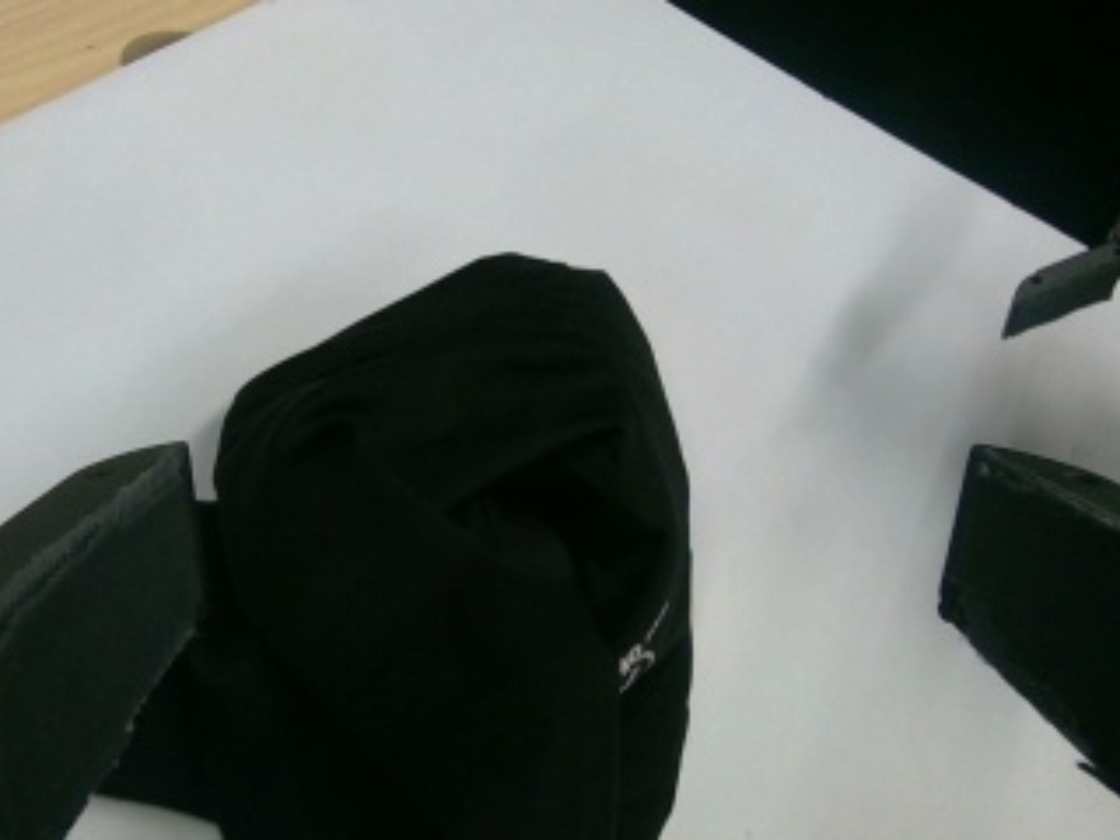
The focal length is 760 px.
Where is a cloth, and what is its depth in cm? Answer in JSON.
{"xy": [428, 680], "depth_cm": 17.2}
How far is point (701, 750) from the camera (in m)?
0.241
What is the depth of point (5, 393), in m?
0.251
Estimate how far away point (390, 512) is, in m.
0.178
